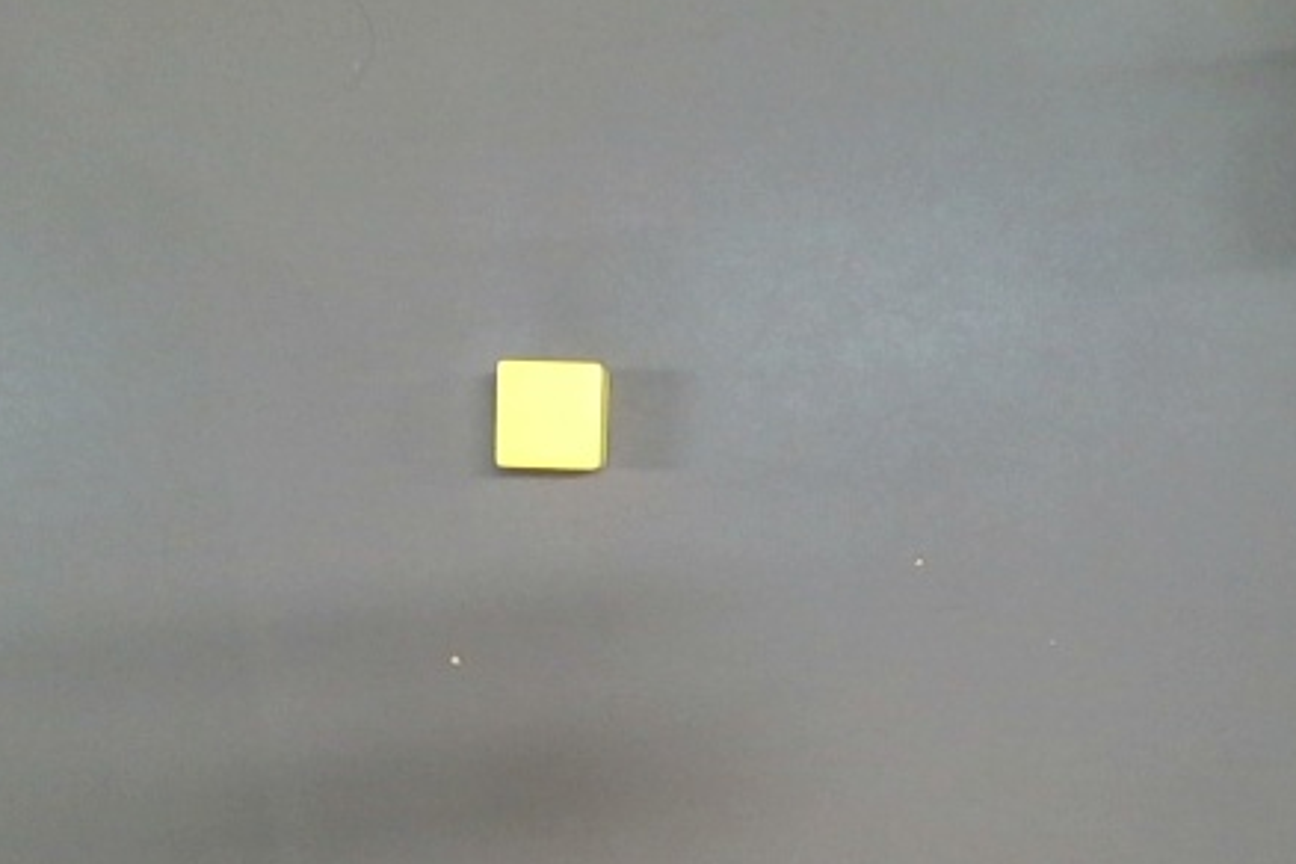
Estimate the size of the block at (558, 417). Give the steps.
Real size: about 5.7 cm
Endpoints: (492, 417), (611, 417)
Size in the image = 611 - 492 = 119 px
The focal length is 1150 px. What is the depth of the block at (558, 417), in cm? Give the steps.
Depth = focal length * real size / size in the image = 1150 * 5.7 / 119 = 55.1 cm
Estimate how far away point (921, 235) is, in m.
0.569
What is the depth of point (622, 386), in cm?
58.0
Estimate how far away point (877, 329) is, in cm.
57.5
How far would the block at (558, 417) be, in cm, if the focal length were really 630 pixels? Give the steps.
Depth = focal length * real size / size in the image = 630 * 5.7 / 119 = 30.2 cm
